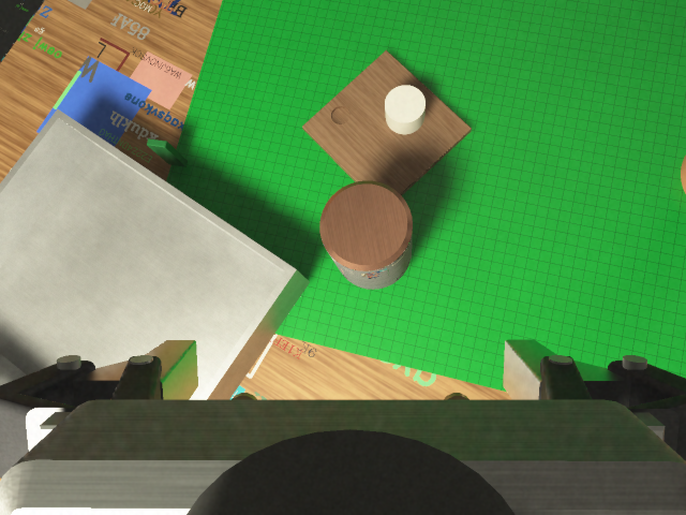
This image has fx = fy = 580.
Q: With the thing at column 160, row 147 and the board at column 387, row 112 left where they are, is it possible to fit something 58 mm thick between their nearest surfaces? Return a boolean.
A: true
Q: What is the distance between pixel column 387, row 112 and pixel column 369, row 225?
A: about 151 mm
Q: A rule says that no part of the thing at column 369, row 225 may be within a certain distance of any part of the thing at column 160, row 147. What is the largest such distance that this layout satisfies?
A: about 178 mm
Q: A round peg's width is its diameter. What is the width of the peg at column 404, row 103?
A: about 39 mm
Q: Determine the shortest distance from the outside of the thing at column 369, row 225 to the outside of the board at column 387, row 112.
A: about 5 mm
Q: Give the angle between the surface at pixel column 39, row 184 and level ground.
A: about 90 degrees
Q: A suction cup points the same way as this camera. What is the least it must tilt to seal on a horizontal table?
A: about 13 degrees
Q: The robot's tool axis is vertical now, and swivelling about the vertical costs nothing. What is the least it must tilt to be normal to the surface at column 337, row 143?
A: about 0 degrees
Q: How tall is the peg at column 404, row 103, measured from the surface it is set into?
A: about 27 mm
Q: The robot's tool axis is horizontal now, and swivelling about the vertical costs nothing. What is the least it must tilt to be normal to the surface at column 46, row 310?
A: about 90 degrees
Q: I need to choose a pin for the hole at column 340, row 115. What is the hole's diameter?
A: about 20 mm
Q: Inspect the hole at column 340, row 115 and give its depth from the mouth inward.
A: about 5 mm
